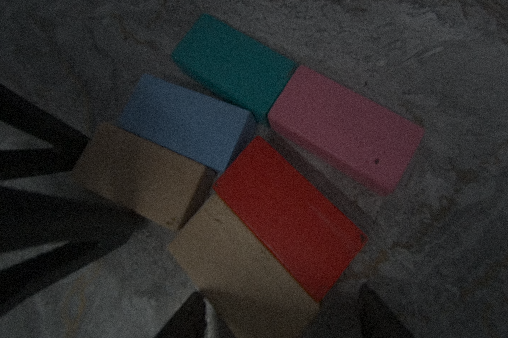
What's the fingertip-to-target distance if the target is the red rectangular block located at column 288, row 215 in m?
0.034m.
